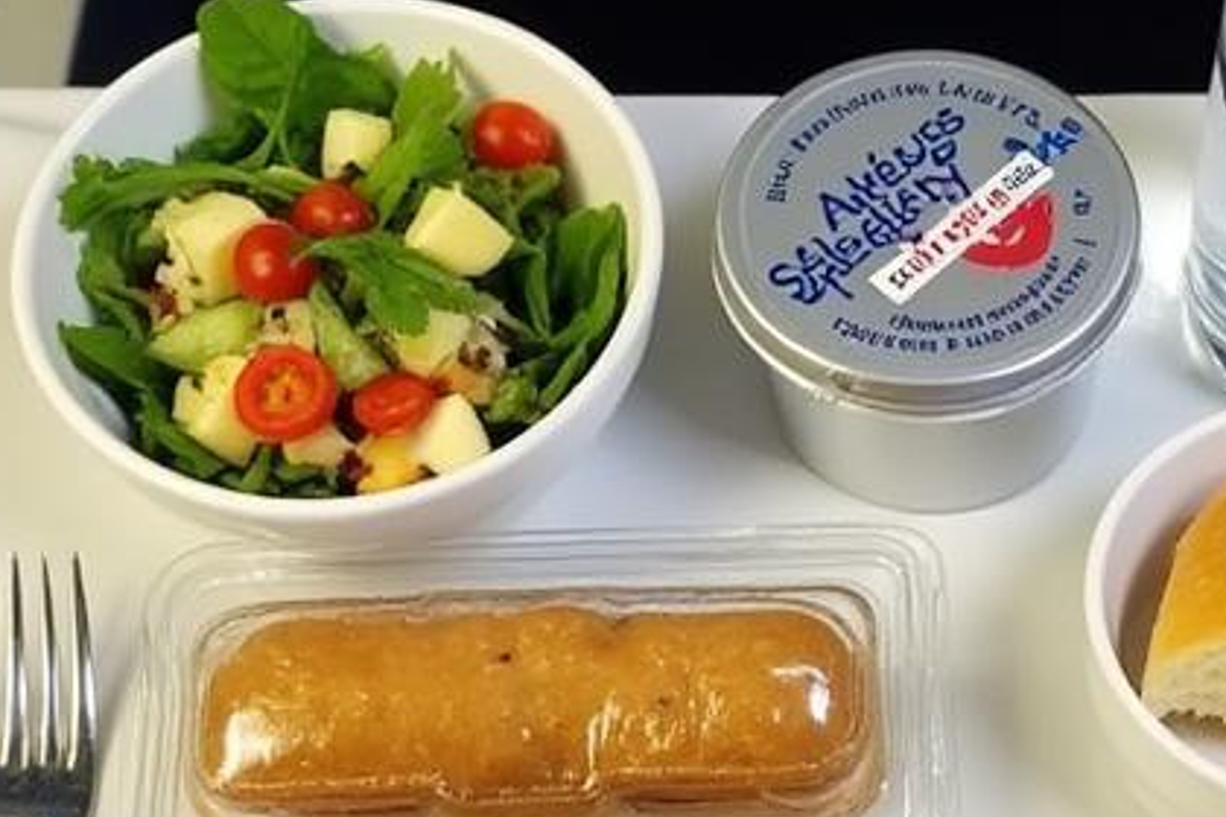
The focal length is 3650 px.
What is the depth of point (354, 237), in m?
0.61
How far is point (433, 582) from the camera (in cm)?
62.6
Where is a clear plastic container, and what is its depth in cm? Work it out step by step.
Location: (541, 716)
Opposite edges: (135, 739), (944, 695)
Apparent span = √((944 - 135)² + (739 - 695)²) = 810 px
Actual span ≈ 13.3 cm
Distance = focal length · actual span / apparent span = 3650 · 13.3 / 810 = 59.9 cm
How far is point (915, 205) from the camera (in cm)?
62.2
